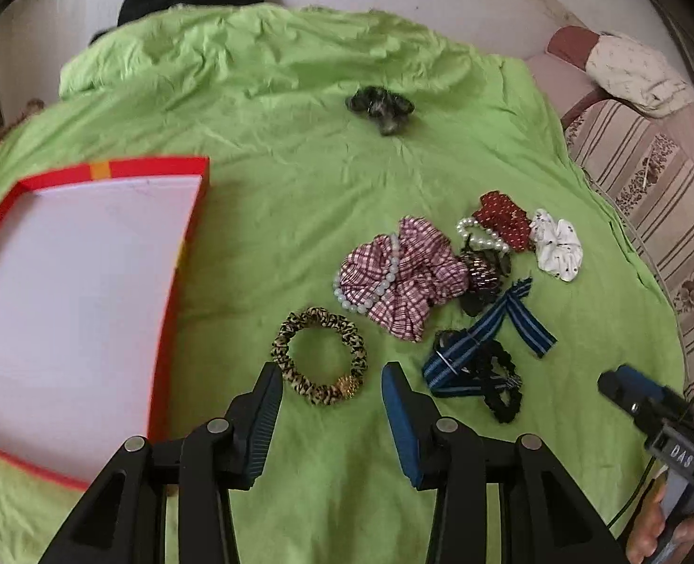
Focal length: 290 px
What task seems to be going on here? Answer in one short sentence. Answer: Hair accessories on the green cloth seem to be getting picked up, perhaps to go in the red-rimmed white tray.
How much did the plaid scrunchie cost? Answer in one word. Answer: Unknown
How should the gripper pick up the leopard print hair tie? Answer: Gently pinch one side of the ring.
Can you tell how far point (508, 319) is from the camera? Roughly is fine. Answer: Depth: 23 cm.
I'd like the distance from the camera to the leopard scrunchie at (319, 356). Roughly is fine. Answer: Around 17 cm.
